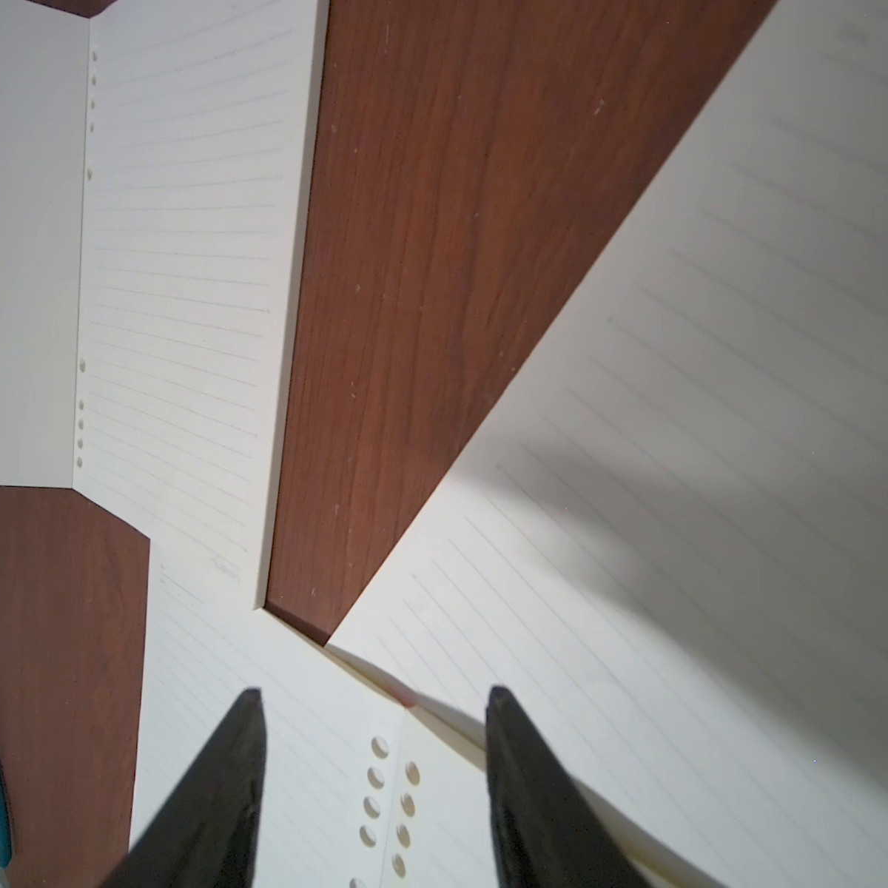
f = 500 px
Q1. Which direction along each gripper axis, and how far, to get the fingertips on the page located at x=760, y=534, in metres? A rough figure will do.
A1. 0.07 right, 0.03 up, 0.01 forward

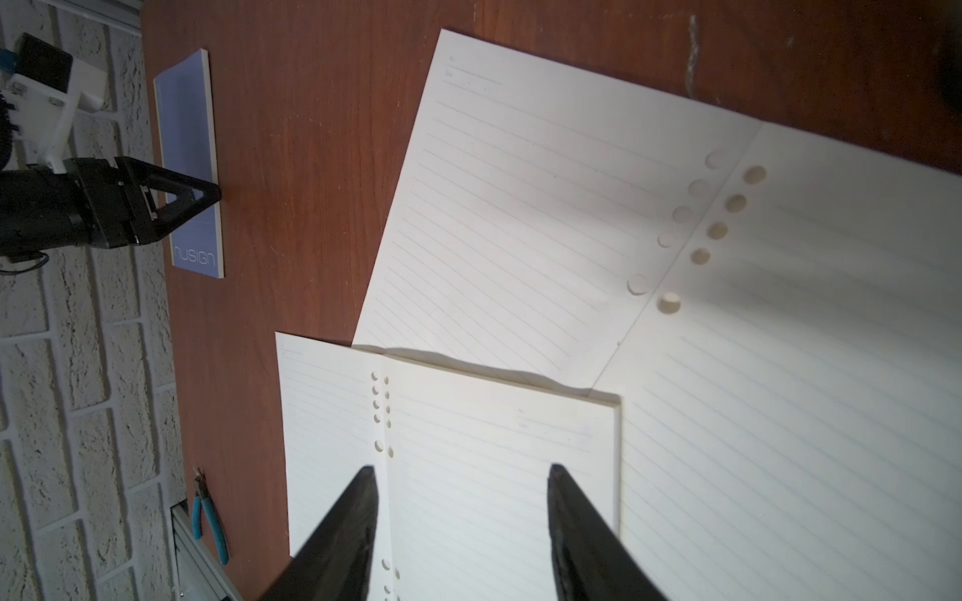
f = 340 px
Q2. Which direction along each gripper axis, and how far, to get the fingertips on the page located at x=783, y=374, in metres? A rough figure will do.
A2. 0.11 right, 0.02 up, 0.03 forward

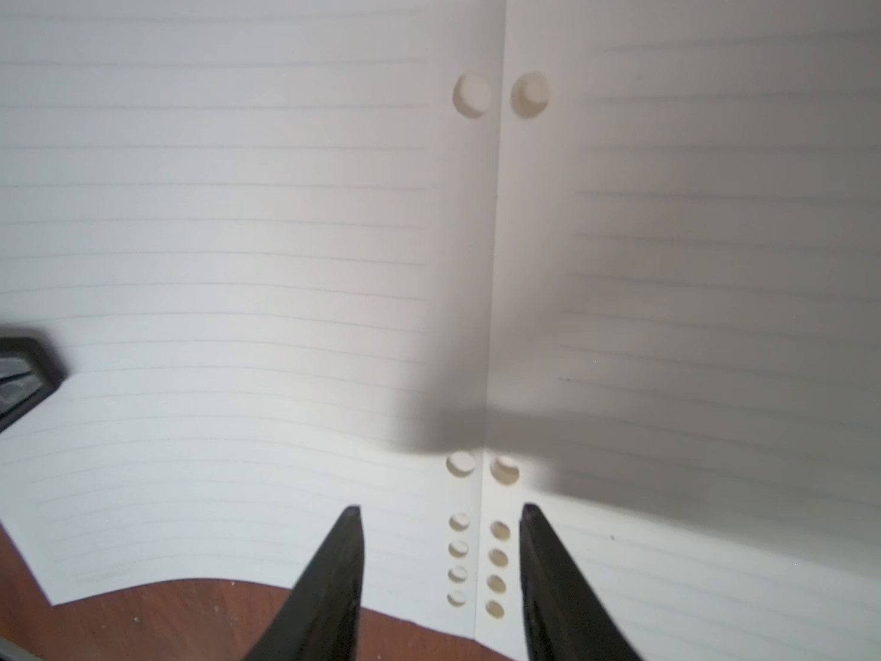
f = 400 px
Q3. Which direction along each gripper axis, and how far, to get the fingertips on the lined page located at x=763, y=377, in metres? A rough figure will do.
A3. 0.06 right, 0.04 up, 0.01 forward

